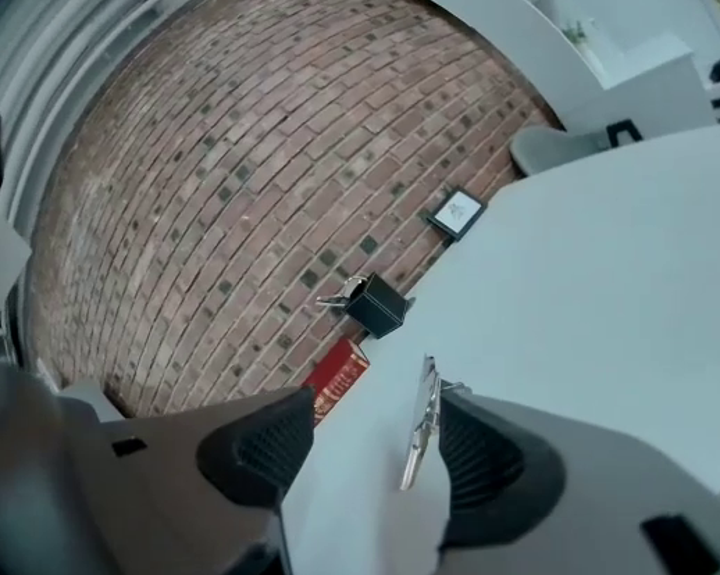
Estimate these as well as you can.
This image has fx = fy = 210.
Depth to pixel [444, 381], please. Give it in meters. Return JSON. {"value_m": 0.228}
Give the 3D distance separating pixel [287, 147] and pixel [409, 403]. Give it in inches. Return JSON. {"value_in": 25.9}
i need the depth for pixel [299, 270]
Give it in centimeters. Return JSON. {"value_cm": 55.7}
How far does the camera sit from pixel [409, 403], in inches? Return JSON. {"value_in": 10.1}
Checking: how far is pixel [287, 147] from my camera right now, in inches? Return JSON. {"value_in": 20.1}
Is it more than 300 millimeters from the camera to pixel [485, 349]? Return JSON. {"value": false}
